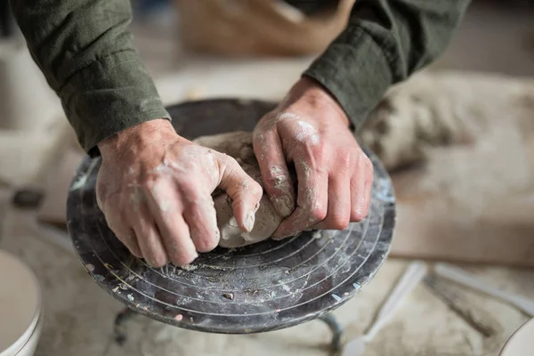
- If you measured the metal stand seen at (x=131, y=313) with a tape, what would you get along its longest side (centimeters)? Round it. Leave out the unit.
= 21
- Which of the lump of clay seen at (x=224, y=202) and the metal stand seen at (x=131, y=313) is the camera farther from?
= metal stand
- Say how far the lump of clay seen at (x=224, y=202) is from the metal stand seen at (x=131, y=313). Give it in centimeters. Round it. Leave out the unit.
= 17
